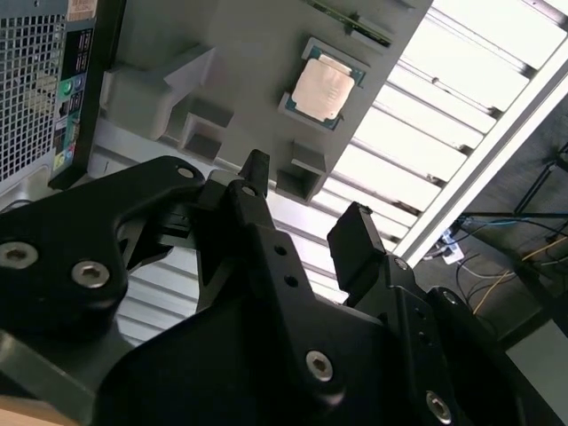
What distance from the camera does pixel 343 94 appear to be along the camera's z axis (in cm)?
29.2

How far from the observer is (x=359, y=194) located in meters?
0.367

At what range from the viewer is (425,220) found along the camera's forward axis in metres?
0.380

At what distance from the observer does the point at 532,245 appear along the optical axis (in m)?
1.388

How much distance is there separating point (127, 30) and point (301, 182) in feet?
0.650

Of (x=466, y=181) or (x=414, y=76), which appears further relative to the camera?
(x=466, y=181)

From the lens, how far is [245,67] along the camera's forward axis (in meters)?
0.298

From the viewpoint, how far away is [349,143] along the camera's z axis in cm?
33.1

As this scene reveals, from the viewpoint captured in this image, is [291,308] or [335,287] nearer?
[291,308]

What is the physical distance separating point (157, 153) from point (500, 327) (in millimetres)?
1855

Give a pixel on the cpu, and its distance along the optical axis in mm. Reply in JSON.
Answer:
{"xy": [323, 86], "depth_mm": 289}

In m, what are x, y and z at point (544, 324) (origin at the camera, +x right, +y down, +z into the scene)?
(1.198, 0.518, 1.589)

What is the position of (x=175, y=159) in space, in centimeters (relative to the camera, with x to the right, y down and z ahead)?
(-3.4, -1.6, 11.1)

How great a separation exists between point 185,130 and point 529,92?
0.299 meters

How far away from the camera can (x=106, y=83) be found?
271 mm

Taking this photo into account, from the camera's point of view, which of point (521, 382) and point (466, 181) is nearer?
point (521, 382)

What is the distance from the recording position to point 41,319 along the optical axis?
54mm

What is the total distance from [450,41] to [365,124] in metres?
0.095
